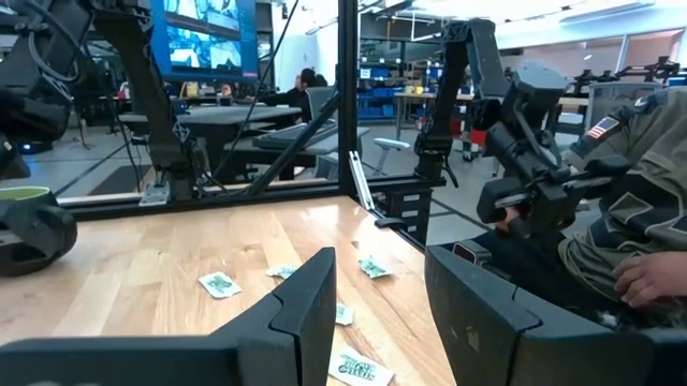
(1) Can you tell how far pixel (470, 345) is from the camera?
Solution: 76mm
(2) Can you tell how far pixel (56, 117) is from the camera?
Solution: 361mm
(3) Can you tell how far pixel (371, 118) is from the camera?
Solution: 5191mm
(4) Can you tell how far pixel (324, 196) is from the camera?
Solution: 812mm
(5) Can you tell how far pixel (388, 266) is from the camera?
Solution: 506mm
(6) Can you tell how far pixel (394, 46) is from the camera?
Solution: 4996mm
